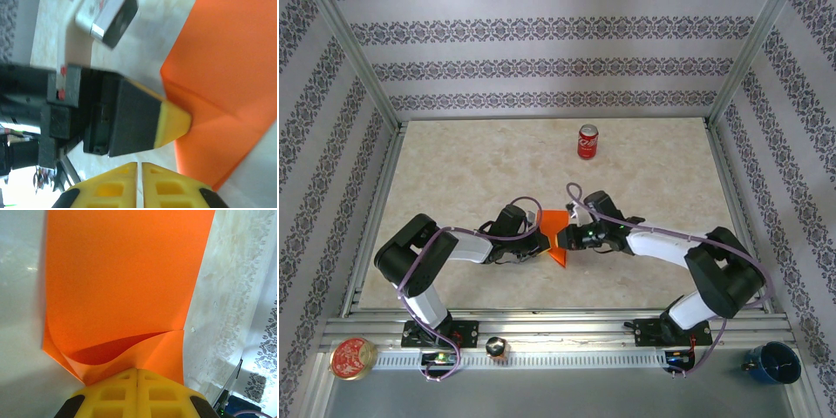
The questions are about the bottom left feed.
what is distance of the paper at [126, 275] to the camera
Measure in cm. 7 cm
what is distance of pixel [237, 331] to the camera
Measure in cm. 35 cm
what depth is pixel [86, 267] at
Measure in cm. 6 cm
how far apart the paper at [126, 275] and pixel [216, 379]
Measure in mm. 312 mm
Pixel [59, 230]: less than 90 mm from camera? yes
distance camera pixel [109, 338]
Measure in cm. 7 cm
